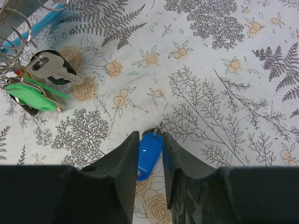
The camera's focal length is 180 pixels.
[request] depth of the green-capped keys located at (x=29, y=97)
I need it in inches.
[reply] 5.9 in.
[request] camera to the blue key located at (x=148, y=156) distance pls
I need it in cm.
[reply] 17.0 cm.
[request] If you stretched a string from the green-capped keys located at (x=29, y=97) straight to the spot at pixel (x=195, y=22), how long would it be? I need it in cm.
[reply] 19.3 cm.
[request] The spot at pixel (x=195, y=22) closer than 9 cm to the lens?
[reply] No.
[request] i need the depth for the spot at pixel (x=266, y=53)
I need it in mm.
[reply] 204 mm.
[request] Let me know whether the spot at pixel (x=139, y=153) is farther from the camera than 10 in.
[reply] No.
